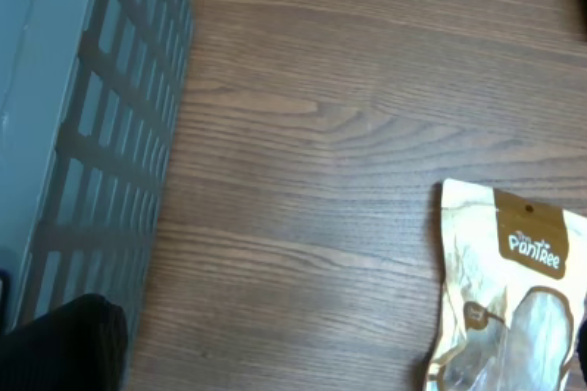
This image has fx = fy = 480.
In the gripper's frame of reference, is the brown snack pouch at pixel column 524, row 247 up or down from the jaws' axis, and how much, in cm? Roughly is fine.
Down 16 cm

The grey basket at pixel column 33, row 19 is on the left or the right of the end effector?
Left

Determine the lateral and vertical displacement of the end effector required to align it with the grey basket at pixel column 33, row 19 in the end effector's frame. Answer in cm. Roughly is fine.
Left 10 cm, up 4 cm

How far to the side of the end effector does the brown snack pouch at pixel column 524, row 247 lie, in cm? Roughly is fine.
Right 14 cm

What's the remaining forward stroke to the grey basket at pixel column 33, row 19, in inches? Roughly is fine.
4 in

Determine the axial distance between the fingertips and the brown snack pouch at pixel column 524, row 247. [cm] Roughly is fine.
23 cm

